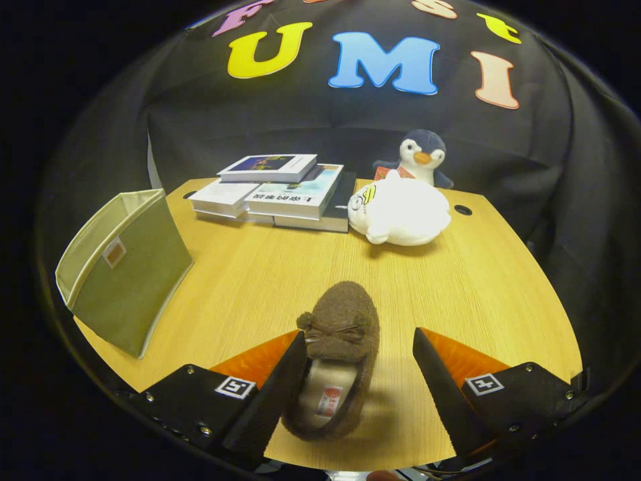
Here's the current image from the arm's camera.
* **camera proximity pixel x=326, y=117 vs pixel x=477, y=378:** pixel x=477, y=378
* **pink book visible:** No
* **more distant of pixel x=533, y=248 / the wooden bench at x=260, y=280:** pixel x=533, y=248
